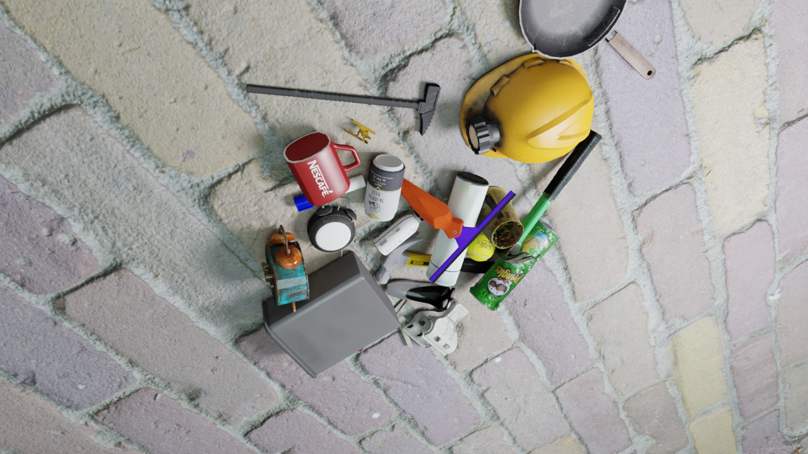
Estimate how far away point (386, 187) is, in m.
1.045
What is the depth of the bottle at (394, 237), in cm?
116.2
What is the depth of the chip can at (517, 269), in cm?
126.6
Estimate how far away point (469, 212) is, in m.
1.128
